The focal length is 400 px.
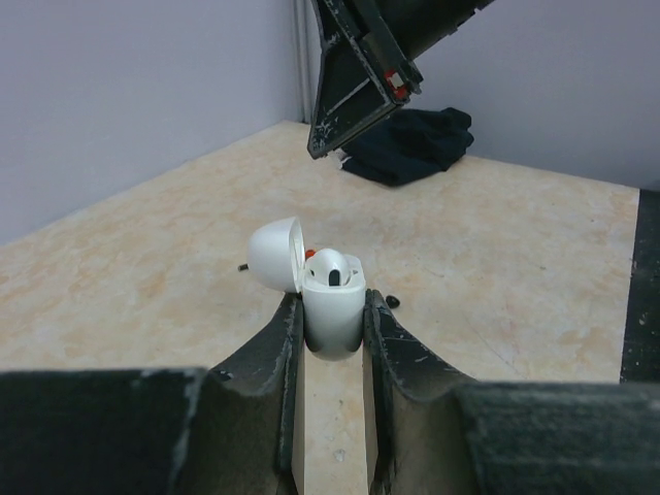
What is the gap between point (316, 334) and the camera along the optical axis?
0.407 feet

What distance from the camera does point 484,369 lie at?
0.349 m

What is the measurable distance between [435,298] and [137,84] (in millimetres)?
558

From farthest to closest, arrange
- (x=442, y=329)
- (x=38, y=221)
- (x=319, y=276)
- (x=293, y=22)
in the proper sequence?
1. (x=293, y=22)
2. (x=38, y=221)
3. (x=442, y=329)
4. (x=319, y=276)

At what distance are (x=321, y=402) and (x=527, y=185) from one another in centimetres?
49.1

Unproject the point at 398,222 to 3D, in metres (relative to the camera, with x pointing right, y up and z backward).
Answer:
(0.086, 0.035, -0.551)

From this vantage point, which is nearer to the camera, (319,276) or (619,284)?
(319,276)

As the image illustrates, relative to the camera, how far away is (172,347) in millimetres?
381

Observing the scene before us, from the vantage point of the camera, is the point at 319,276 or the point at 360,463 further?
the point at 360,463

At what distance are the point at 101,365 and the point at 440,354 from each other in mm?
309

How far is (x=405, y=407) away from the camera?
0.059 metres

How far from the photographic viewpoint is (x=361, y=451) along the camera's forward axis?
0.960 ft

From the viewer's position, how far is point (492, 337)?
377 millimetres

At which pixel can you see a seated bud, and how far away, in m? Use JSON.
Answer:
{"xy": [332, 270], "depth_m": 0.123}

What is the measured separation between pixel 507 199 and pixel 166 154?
57.3 cm

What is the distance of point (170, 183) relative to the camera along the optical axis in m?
0.679

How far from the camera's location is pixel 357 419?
31.4 centimetres

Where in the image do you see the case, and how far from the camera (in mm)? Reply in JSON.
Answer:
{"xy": [335, 328], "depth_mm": 122}

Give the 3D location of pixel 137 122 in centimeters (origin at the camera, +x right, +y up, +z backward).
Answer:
(-32.0, 20.4, -64.7)
